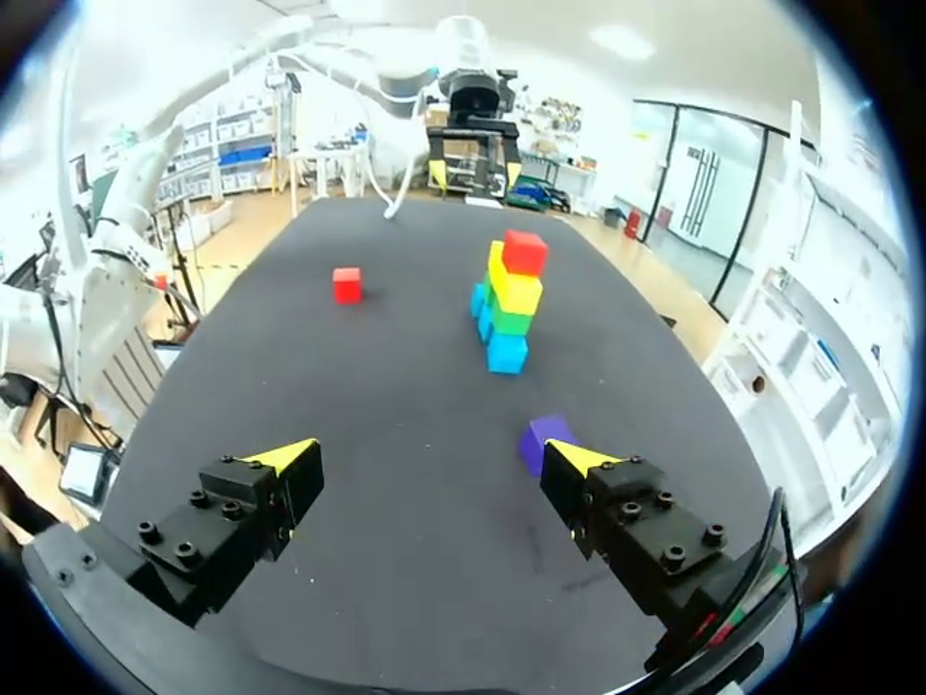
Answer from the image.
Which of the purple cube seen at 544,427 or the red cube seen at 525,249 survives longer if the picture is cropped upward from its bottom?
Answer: The red cube
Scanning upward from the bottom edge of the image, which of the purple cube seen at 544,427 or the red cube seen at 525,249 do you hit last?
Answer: The red cube
